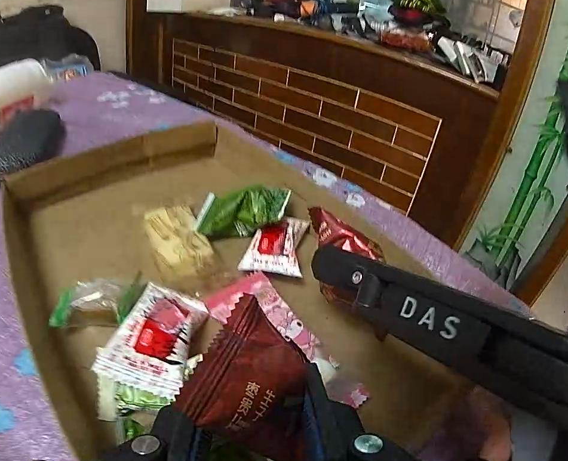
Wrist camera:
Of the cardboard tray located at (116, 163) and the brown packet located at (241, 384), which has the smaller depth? the brown packet
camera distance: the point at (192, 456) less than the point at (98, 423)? yes
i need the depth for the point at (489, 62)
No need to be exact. approx. 0.67 metres
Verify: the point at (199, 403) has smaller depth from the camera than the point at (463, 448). yes
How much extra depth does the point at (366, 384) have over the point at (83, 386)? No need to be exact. approx. 0.03 metres
